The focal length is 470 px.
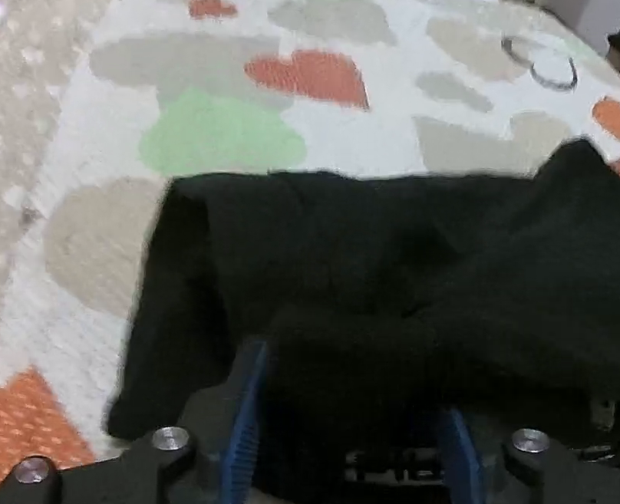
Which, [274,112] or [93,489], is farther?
[274,112]

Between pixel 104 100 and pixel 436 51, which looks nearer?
pixel 104 100

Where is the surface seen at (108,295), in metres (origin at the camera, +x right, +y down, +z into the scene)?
(-0.084, 0.018, 0.184)

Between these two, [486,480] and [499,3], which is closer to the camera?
[486,480]

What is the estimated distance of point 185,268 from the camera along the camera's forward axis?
156 millimetres

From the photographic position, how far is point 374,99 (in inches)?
12.94

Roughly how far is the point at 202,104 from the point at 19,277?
159 millimetres

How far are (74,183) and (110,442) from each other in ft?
0.44

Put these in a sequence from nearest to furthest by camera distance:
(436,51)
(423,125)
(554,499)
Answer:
(554,499)
(423,125)
(436,51)

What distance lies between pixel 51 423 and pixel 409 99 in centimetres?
31.5

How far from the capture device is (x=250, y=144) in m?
0.27

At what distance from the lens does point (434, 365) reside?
113 mm

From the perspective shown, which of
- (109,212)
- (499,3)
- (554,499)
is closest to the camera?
(554,499)

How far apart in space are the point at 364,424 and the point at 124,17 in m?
0.37

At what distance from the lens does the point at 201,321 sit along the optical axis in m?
0.15

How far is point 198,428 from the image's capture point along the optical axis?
0.273ft

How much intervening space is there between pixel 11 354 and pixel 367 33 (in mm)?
392

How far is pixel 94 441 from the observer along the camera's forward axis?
14.0 cm

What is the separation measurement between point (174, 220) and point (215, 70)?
0.620ft

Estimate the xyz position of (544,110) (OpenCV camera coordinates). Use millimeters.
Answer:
(218, -132, 390)

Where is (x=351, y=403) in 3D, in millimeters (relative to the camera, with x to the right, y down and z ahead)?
(10, 39, 116)

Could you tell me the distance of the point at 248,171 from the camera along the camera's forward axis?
25.0cm

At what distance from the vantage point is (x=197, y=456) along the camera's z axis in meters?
0.08
